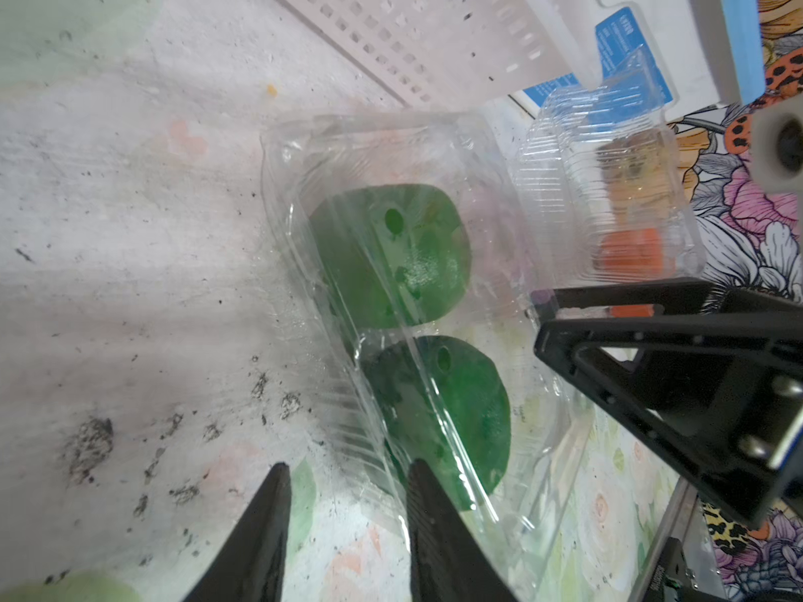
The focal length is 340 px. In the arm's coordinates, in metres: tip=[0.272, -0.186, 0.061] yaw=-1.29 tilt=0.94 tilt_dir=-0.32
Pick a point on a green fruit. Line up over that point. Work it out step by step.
Green fruit: pixel (391, 233)
Spot straight below the gripper: (269, 453)
Offset right in the image ≈ 0.025 m
Offset up in the image ≈ 0.080 m
Image right, in the arm's axes = (cos(yaw), sin(yaw)) = (cos(-1.29), sin(-1.29)) = (0.277, -0.961)
Image up, in the arm's axes = (-sin(yaw), cos(yaw)) = (0.961, 0.277)
Move = offset right * image right + offset up * image up = 0.025 * (0.277, -0.961) + 0.080 * (0.961, 0.277) = (0.084, -0.002) m
Goal = tip + move = (0.272, -0.186) + (0.084, -0.002) = (0.356, -0.188) m
Length of the move = sqrt(0.084^2 + (-0.002)^2) = 0.084 m
Lined up to begin with (within 0.02 m)? 0.084 >= 0.02, so no
